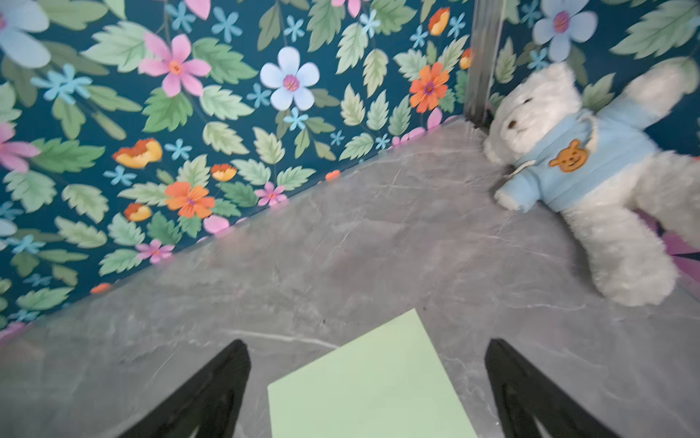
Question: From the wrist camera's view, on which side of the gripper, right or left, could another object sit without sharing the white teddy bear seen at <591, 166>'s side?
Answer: left

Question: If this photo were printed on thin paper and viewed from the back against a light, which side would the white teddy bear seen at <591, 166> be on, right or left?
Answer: left

